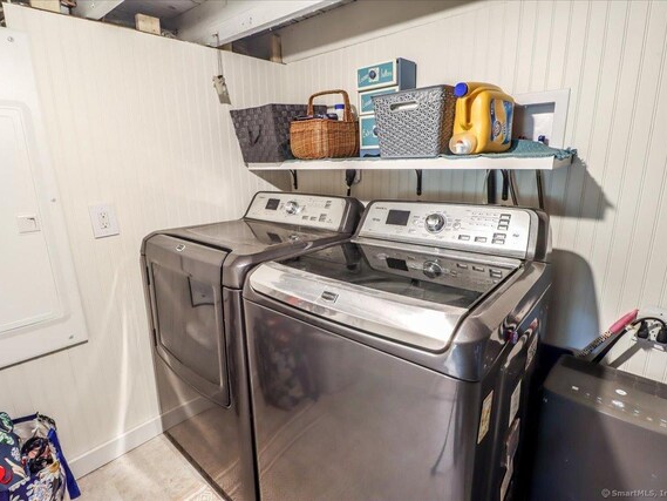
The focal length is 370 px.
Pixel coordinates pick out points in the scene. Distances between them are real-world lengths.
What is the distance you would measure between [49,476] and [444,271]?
5.11 ft

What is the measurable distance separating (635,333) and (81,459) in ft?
7.61

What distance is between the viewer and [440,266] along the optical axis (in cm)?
119

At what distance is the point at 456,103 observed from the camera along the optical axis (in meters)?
1.24

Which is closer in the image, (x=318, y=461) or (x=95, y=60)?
(x=318, y=461)

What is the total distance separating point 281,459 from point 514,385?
0.77 meters

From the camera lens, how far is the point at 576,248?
4.55ft

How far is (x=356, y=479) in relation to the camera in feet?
3.25

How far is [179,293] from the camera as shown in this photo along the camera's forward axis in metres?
1.46

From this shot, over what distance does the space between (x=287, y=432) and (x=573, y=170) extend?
134 cm

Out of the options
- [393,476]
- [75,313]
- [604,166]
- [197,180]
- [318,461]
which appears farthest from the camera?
[197,180]

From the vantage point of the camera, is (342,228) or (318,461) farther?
(342,228)

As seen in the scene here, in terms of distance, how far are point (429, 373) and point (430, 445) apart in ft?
0.57

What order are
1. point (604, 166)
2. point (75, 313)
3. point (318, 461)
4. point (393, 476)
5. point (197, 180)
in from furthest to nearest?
point (197, 180) > point (75, 313) > point (604, 166) > point (318, 461) > point (393, 476)

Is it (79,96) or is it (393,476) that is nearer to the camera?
(393,476)

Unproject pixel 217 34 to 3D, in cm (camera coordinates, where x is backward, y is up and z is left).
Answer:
(-178, 104, 56)

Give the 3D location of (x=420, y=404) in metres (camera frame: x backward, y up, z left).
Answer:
(-0.82, -0.34, -0.19)

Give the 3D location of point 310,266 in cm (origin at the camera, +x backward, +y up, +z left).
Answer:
(-120, -5, 8)

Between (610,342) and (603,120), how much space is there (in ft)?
2.54

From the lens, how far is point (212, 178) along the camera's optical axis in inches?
76.9

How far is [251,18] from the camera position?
62.8 inches

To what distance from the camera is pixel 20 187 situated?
1369mm

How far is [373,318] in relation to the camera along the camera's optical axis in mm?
871
